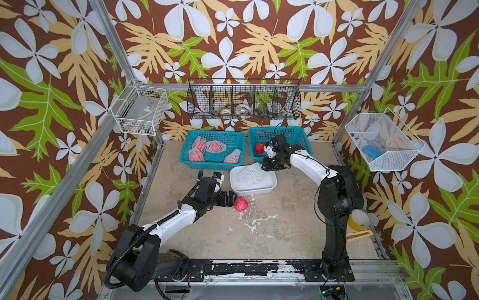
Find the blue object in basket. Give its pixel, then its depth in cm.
(372, 151), 81.6 cm
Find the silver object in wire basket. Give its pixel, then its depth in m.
(243, 110), 0.984 m
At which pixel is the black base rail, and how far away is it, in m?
(312, 271), 0.754 m
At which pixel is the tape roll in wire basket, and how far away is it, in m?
(225, 112), 0.976 m
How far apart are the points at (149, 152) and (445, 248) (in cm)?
136.9
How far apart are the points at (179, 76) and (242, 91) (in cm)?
33.0
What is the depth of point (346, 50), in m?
0.836
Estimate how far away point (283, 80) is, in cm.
93.8
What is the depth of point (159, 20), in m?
0.741
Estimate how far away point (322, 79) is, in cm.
93.6
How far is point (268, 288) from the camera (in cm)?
73.1
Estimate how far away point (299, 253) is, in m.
0.807
